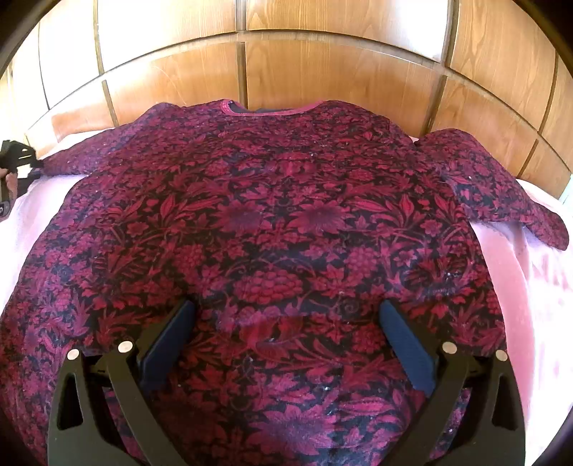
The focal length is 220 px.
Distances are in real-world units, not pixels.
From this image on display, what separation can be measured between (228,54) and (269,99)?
13.1cm

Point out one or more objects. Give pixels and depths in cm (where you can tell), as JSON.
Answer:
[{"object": "wooden panelled headboard", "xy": [322, 65], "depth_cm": 30.7}, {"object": "dark red floral sweater", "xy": [279, 222]}, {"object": "pink sheet", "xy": [537, 287]}]

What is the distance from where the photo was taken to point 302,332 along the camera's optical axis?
100 mm

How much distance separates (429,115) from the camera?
0.346 m

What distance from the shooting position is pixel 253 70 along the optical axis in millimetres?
326

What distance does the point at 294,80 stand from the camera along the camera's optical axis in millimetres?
337

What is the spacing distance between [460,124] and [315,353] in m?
0.554

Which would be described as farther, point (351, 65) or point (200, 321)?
point (351, 65)

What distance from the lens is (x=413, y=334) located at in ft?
0.254

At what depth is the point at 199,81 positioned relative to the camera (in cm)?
34.3

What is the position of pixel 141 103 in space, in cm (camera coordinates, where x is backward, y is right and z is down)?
(-37.5, -35.8, -33.4)

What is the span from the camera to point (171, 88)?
0.354 meters

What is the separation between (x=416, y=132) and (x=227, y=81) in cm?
41.1

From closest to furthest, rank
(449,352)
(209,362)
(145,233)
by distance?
(449,352)
(209,362)
(145,233)

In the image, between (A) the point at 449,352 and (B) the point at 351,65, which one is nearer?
(A) the point at 449,352

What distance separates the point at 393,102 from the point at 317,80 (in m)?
0.159

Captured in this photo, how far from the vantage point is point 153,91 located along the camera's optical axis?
355 millimetres

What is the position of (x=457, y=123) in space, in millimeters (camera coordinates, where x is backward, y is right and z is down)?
(-337, 387, -264)
